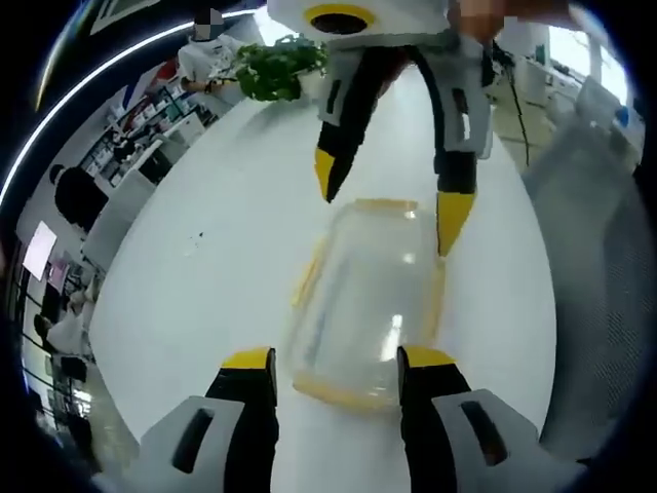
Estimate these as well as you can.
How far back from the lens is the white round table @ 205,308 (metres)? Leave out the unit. 0.281
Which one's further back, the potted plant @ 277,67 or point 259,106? point 259,106
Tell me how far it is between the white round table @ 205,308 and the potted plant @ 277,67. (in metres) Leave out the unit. 0.647
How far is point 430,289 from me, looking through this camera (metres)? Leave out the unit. 0.222
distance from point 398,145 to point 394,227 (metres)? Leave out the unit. 0.198
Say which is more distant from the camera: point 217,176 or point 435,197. point 217,176
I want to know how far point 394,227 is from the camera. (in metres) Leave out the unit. 0.277
